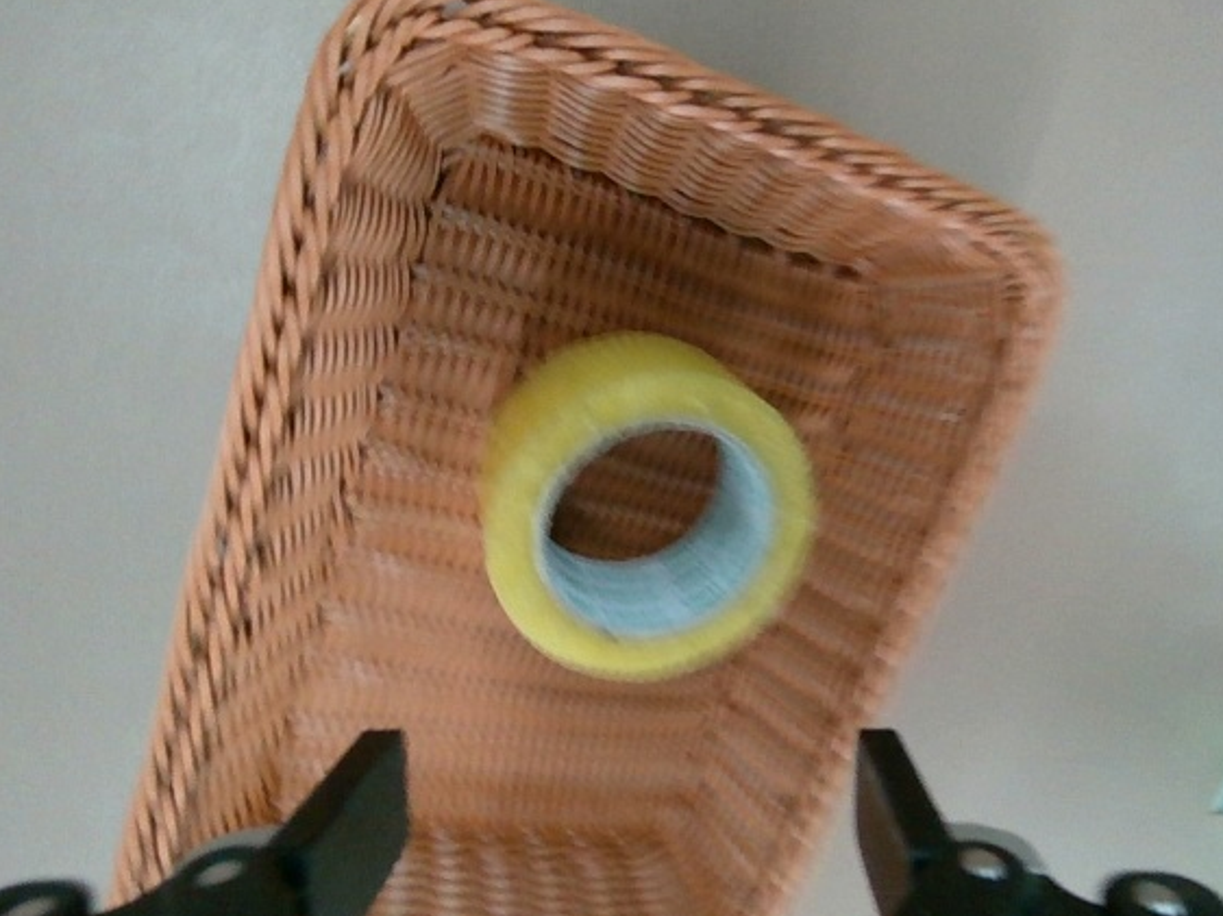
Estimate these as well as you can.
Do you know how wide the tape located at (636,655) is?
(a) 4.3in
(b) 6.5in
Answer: (a)
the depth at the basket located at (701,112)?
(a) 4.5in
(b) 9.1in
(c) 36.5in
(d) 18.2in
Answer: (b)
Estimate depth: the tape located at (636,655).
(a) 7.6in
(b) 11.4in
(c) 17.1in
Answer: (b)
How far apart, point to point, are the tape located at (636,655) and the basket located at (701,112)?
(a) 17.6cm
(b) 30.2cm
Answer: (a)
